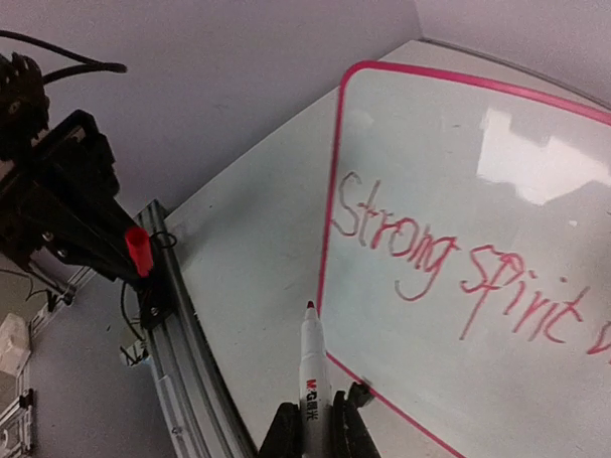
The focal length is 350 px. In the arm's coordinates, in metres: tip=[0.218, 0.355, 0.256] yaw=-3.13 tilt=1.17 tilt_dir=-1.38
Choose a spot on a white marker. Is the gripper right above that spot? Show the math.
White marker: at (313, 388)
Spot straight below the gripper: (322, 415)
Error right in the image ≈ -0.001 m
Error up in the image ≈ 0.008 m
Image right, in the arm's axes = (cos(yaw), sin(yaw)) = (cos(-3.13), sin(-3.13)) = (-1.000, -0.012)
Image up, in the arm's axes = (-sin(yaw), cos(yaw)) = (0.012, -1.000)
Move = error right · image right + error up · image up = -0.001 · (-1.000, -0.012) + 0.008 · (0.012, -1.000) = (0.001, -0.008) m
New position = tip + move = (0.218, 0.355) + (0.001, -0.008) = (0.219, 0.347) m
Length of the move = √(0.001² + (-0.008)²) = 0.008 m
Lined up (within 0.02 m)? 0.008 < 0.02, so yes
